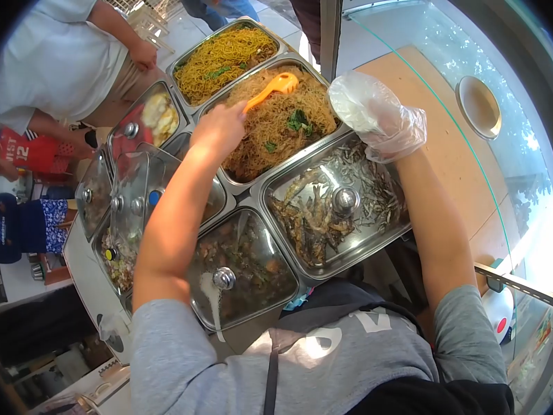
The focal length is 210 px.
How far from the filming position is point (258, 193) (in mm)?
458

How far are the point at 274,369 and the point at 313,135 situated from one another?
0.436 meters

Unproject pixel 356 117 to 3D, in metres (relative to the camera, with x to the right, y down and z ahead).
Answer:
(0.125, -0.144, 0.297)

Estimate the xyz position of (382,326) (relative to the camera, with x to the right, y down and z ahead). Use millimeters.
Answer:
(107, 118, 169)

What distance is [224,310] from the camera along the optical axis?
496 millimetres

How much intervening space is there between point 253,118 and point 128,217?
0.445 metres

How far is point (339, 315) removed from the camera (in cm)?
21.0

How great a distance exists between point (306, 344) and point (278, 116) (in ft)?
1.324

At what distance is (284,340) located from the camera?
8.32 inches

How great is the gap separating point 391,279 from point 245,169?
1104 millimetres

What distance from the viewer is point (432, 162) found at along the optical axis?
0.465 metres

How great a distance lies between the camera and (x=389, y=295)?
1.095m

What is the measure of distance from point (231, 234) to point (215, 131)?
27.1 cm

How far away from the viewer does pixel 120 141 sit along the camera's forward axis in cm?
55.5

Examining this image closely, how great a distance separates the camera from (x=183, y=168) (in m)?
0.282

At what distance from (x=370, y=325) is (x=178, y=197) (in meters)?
0.279

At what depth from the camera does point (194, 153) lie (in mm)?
289

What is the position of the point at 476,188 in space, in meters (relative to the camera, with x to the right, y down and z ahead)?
(0.601, -0.073, 0.424)
